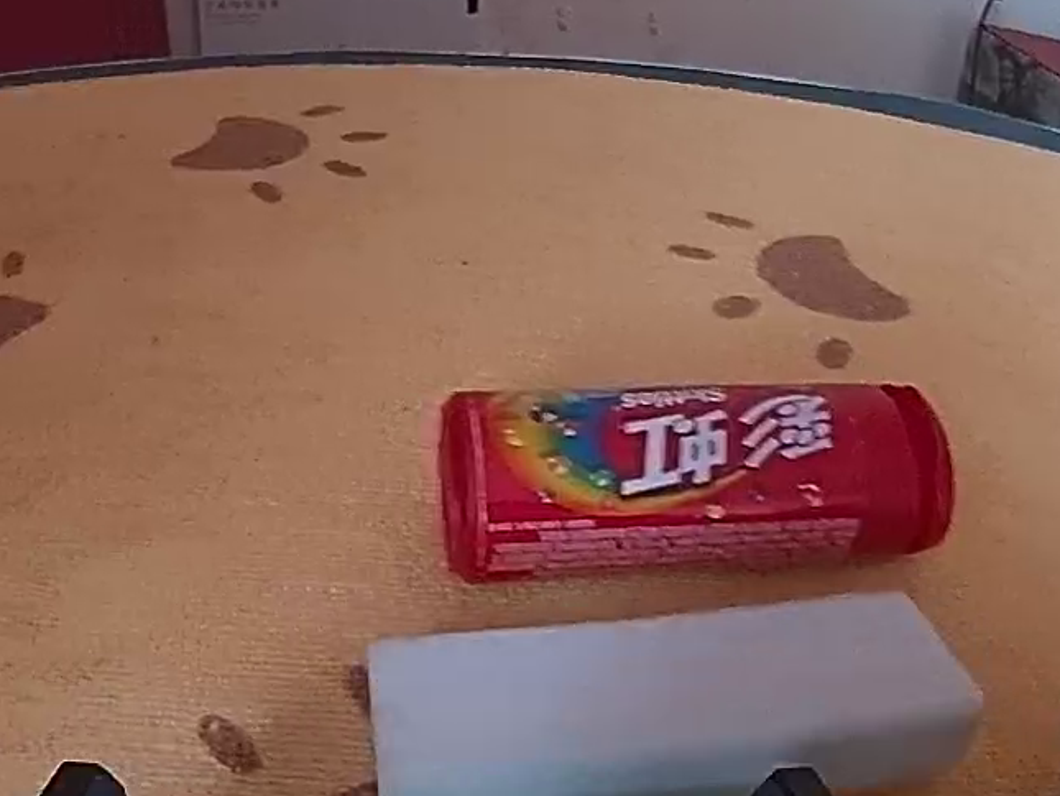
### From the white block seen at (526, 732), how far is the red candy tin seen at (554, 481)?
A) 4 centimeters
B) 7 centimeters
A

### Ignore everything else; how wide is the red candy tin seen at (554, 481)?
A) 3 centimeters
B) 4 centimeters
A

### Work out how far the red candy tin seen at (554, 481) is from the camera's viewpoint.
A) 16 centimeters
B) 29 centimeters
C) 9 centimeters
A

